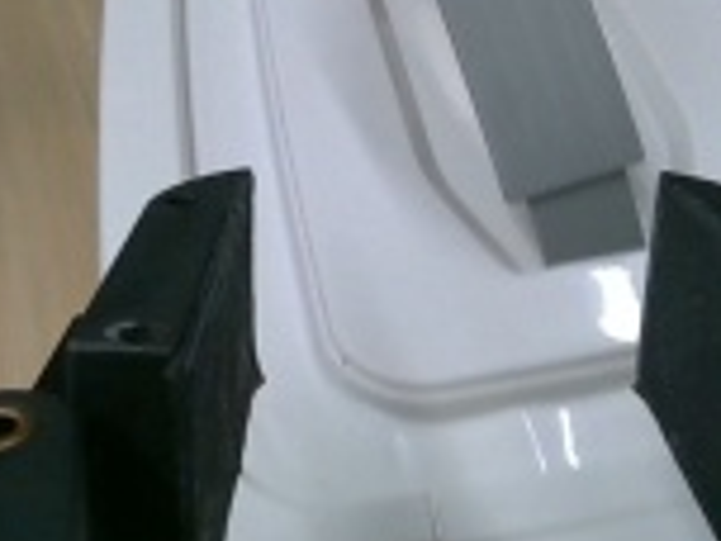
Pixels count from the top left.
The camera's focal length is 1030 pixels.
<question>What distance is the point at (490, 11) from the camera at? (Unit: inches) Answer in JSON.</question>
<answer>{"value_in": 6.8}</answer>
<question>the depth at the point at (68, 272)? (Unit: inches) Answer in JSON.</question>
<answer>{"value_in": 14.2}</answer>
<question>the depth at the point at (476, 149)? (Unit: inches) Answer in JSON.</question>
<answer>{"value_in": 7.5}</answer>
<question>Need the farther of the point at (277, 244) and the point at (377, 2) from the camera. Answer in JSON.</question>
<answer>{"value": "point at (377, 2)"}</answer>
